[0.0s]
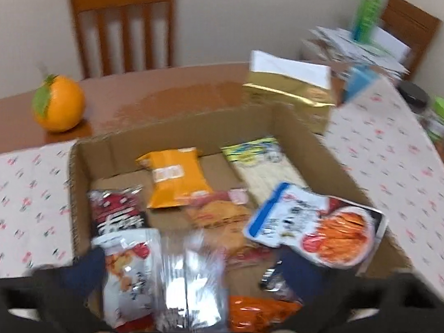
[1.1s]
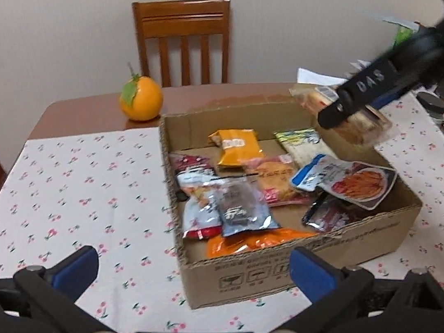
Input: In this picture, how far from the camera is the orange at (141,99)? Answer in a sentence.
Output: The orange at (141,99) appears at a camera distance of 498 millimeters.
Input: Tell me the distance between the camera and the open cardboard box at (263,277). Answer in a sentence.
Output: As far as I can tell, the open cardboard box at (263,277) is 248 millimeters from the camera.
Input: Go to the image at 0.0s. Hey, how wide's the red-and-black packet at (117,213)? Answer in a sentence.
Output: The red-and-black packet at (117,213) is roughly 50 millimeters across.
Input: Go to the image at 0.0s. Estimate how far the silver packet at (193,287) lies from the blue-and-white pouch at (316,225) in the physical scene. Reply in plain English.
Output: Straight-line distance, the blue-and-white pouch at (316,225) to the silver packet at (193,287): 115 millimeters.
